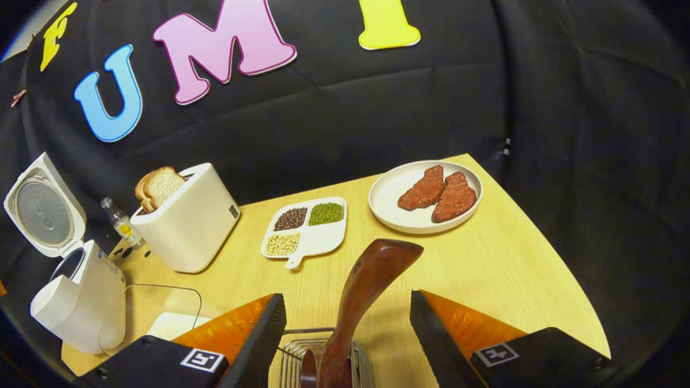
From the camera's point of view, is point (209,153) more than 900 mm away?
No
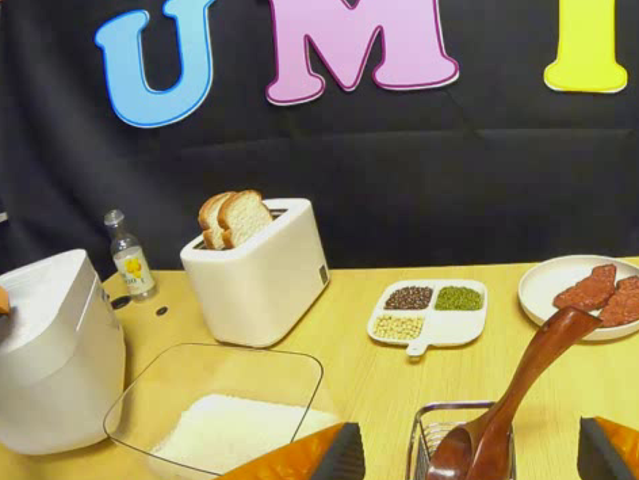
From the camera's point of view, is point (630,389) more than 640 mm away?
No
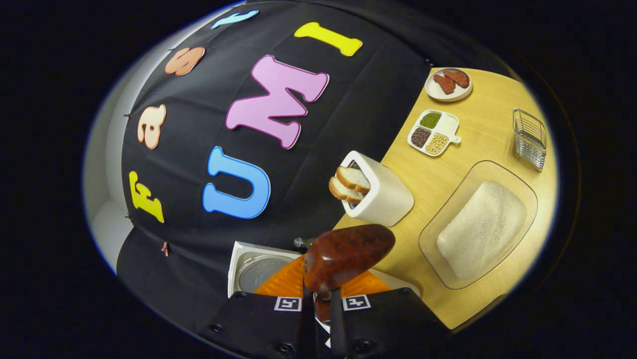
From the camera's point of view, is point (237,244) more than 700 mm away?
No
